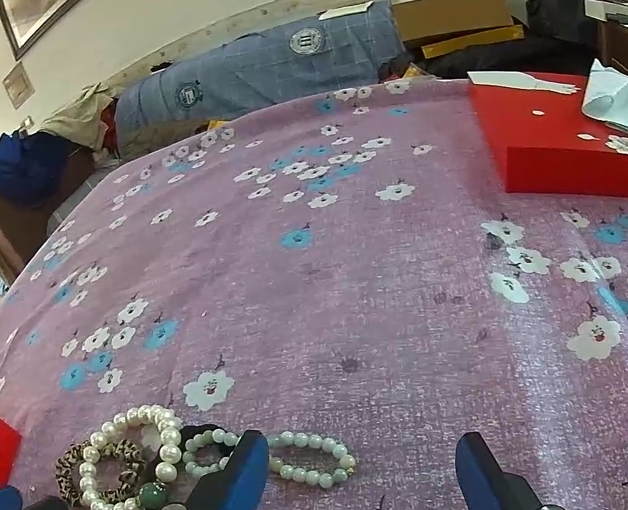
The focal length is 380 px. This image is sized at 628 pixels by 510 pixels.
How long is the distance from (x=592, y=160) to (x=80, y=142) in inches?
80.52

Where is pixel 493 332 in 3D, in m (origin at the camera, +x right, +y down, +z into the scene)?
(0.080, 0.032, 0.154)

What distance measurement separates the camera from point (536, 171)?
22.1cm

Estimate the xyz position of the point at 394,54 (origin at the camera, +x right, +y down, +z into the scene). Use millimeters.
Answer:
(256, -739, 1225)

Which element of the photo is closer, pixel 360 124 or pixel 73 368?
pixel 73 368

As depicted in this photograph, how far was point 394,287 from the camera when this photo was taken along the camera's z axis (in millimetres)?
196

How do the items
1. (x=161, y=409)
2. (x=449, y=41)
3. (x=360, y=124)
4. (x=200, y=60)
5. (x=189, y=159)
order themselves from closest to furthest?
(x=161, y=409), (x=360, y=124), (x=189, y=159), (x=449, y=41), (x=200, y=60)

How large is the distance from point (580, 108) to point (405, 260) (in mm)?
225

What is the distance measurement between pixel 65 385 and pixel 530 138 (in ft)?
1.20

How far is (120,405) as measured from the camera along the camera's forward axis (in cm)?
19.0

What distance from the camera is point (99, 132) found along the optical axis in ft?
5.65

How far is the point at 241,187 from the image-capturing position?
355 mm

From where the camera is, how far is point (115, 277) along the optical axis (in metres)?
0.31

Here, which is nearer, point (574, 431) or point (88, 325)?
point (574, 431)

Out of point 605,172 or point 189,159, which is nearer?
point 605,172

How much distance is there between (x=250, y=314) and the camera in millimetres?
213

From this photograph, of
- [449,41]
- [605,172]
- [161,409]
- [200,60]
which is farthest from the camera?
[200,60]

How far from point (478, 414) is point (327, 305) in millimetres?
98

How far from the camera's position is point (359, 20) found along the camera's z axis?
123.3 centimetres

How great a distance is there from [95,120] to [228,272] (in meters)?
1.95

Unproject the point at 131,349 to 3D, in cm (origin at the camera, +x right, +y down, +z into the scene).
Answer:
(-12.1, 5.5, 22.5)

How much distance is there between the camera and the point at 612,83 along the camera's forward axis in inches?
9.75

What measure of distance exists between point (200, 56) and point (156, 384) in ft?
5.69
